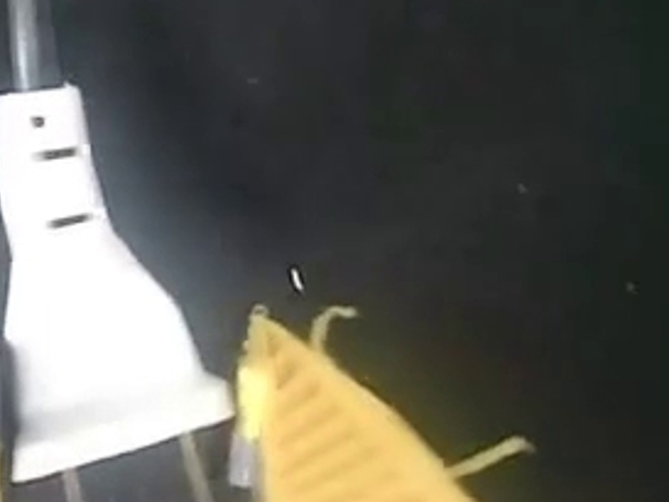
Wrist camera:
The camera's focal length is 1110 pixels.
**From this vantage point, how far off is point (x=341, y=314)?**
Around 15.1 centimetres.

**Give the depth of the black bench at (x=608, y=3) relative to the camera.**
Its depth is about 14.0 centimetres.

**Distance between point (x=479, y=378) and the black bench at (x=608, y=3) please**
Estimated: 5.1 centimetres.

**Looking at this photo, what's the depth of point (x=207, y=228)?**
It's about 14.4 centimetres away.

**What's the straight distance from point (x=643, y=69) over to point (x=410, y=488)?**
Looks like 6.7 centimetres.

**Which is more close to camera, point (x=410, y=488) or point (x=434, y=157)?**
point (x=410, y=488)

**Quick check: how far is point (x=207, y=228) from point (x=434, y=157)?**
The distance is about 3.0 centimetres.

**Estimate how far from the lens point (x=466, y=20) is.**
It's about 13.9 centimetres away.

